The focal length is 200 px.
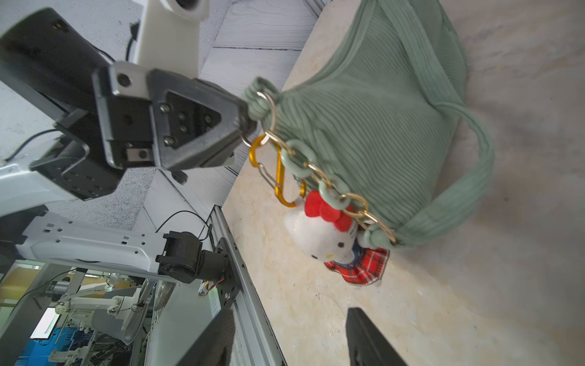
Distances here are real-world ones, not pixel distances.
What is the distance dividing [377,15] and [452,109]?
9.8cm

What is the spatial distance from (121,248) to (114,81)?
0.354 m

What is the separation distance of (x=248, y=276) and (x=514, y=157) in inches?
17.02

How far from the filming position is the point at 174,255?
405mm

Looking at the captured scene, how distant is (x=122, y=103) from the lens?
0.140m

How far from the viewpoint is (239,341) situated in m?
0.364

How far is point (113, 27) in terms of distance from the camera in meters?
0.499

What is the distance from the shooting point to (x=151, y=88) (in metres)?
0.144

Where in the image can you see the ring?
(269, 104)

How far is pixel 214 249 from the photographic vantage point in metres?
0.553

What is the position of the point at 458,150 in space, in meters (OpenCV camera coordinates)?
(0.172, -0.043, 0.208)

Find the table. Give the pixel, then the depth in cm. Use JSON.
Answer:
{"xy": [317, 317], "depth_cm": 26.4}

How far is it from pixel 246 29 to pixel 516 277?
764mm

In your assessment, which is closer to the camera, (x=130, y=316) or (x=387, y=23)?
(x=387, y=23)

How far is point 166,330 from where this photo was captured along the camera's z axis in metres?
0.664

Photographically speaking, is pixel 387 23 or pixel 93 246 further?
pixel 93 246

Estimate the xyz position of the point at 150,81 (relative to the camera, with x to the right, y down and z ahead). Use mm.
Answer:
(-97, -74, 143)

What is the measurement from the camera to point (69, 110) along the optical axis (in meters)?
0.193

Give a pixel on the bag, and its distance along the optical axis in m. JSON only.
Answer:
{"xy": [380, 120], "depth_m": 0.144}

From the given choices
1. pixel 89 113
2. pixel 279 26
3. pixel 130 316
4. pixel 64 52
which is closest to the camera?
pixel 64 52
